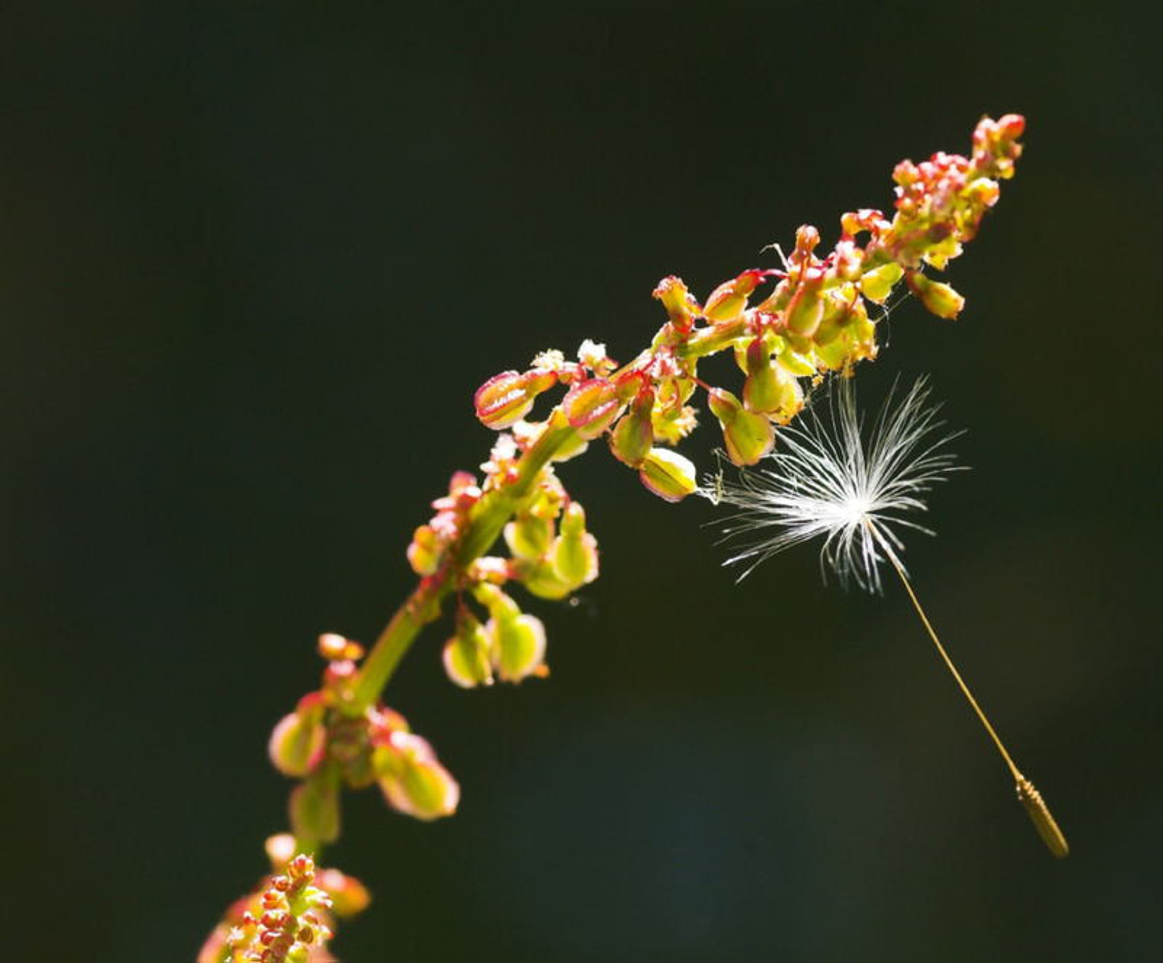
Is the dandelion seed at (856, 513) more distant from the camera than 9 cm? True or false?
False.

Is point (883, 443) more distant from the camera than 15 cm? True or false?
False.

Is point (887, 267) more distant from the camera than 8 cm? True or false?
False.

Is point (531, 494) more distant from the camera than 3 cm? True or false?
True.

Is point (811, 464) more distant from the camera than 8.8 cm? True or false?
False.

